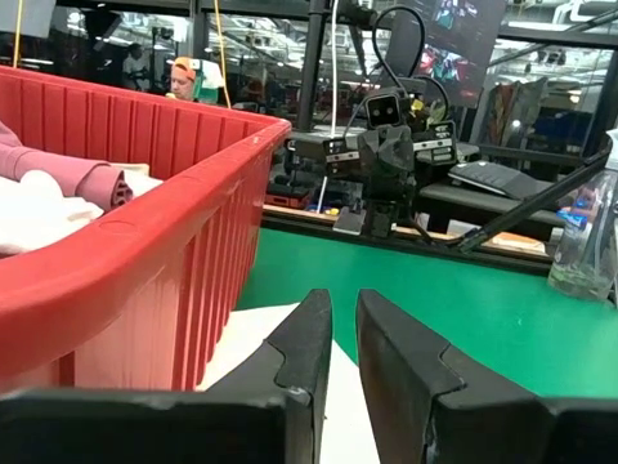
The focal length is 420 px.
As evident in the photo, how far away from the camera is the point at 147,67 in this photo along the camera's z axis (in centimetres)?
336.2

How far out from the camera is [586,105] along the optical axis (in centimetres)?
340.0

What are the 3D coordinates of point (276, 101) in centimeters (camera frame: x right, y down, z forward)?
(-27.3, -106.9, 340.8)

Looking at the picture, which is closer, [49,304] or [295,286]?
[49,304]

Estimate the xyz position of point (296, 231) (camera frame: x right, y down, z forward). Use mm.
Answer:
(-24, -1, 765)

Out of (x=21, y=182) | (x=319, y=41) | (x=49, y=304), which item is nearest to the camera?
(x=49, y=304)

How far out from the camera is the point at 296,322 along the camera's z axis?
0.272ft

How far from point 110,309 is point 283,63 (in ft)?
11.584

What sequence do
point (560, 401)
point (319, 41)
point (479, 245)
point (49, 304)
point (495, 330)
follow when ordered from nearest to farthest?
point (560, 401), point (49, 304), point (495, 330), point (479, 245), point (319, 41)

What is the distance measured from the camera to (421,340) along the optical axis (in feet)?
0.248

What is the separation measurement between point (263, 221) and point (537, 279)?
0.481 m

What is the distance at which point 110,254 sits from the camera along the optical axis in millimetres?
91

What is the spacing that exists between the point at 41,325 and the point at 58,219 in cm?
19.9

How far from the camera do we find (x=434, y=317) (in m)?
0.532

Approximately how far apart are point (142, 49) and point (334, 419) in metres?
3.689

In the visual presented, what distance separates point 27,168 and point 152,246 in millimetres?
234

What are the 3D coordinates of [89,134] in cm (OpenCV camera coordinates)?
(-30.8, -13.6, 56.9)

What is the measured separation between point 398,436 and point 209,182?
0.130 m

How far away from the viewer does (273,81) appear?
133.02 inches

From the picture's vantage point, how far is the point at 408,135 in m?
0.565

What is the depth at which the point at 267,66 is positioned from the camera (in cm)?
335.7

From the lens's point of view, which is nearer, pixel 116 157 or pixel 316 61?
pixel 116 157

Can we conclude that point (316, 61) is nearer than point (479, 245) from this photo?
No
